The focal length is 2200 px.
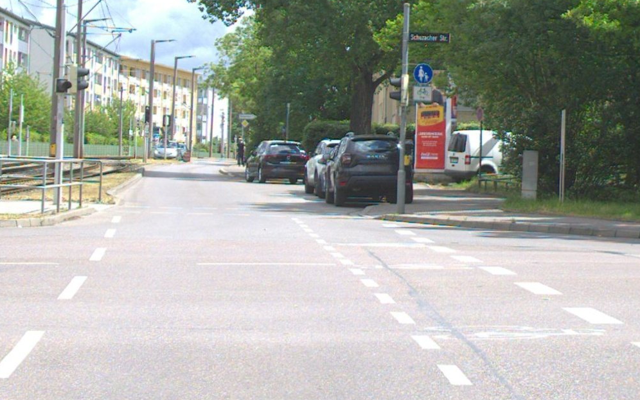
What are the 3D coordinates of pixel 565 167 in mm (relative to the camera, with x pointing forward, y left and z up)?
(48154, -5380, 696)

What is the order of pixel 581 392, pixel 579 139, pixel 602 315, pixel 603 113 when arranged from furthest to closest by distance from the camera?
1. pixel 603 113
2. pixel 579 139
3. pixel 602 315
4. pixel 581 392

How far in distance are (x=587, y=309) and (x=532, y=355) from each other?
12.2 feet

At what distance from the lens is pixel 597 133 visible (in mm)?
47553

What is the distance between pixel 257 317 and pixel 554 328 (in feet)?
7.61

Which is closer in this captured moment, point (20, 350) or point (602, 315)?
point (20, 350)

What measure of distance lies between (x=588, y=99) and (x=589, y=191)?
1.99m

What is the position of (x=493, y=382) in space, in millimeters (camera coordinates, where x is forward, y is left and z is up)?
(12743, -1006, -1052)

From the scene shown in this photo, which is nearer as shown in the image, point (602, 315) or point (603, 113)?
point (602, 315)

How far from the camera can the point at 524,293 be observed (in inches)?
778

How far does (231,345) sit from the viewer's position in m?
14.7

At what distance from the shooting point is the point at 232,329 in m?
15.9

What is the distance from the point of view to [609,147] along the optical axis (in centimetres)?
4787

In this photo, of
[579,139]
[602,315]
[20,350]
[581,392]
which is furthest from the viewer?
[579,139]

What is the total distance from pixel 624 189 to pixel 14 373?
3537cm

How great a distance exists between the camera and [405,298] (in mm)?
19137

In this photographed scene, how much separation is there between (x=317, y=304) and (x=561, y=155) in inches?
1174

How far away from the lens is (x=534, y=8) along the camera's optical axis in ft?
146

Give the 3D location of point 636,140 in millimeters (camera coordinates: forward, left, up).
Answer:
(47966, -6914, 1292)

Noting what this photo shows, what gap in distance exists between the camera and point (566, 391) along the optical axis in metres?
12.4

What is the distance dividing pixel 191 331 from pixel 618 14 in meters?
26.5

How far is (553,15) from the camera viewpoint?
45.1 meters

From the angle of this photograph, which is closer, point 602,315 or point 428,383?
point 428,383
